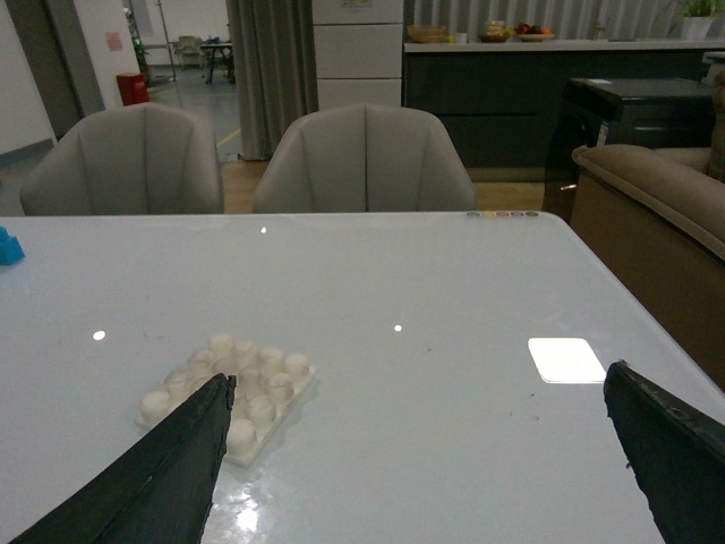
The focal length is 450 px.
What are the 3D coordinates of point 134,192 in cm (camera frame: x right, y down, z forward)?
(-54.7, -20.4, 107.3)

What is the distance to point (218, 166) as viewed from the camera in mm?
1014

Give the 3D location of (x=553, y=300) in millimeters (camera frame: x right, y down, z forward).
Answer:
(263, 32, 622)

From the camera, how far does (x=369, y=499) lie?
1.207 ft

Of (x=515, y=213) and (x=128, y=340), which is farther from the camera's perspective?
(x=515, y=213)

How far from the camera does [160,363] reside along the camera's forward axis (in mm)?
512

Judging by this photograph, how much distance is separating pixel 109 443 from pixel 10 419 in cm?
11.9

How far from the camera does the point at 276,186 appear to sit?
3.099 ft

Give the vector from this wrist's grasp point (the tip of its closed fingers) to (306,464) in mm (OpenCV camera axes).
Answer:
(-58, 142, 296)

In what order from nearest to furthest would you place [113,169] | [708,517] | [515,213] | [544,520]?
[708,517] → [544,520] → [515,213] → [113,169]

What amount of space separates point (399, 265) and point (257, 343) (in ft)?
0.888

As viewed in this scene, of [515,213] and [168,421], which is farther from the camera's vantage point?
[515,213]

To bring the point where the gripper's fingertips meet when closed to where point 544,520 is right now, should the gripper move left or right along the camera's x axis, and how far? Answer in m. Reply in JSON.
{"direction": "right", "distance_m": 0.134}

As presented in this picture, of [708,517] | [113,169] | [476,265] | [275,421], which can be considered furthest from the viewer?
[113,169]

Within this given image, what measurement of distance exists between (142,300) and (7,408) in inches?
8.55

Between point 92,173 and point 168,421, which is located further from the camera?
point 92,173

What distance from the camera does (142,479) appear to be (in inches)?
2.71

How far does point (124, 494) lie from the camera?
0.217ft

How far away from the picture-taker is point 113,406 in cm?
44.3

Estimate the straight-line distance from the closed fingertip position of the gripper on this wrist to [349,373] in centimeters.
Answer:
40.7

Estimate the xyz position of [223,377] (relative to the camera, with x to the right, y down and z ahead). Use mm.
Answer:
(-30, 22, 97)

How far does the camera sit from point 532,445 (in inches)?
16.18

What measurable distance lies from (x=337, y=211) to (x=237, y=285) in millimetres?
401

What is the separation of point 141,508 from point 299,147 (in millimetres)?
981

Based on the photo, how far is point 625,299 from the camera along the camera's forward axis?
62.2 cm

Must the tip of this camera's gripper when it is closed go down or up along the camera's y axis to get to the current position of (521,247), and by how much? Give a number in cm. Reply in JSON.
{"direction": "up", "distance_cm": 7.3}
